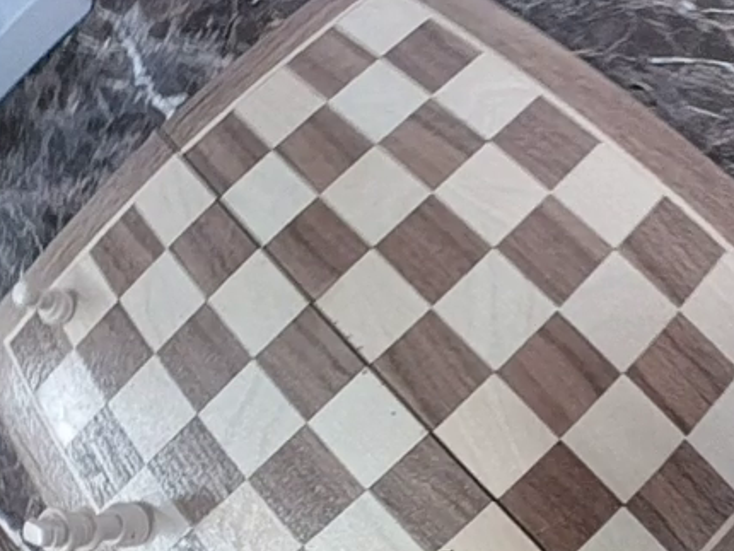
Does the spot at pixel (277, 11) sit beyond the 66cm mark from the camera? Nope
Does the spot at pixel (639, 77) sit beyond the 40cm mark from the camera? Nope
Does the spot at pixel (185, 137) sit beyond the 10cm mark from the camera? Yep
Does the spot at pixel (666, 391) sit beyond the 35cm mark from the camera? Nope
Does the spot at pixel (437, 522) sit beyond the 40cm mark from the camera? Nope
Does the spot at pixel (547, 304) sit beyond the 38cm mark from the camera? Nope
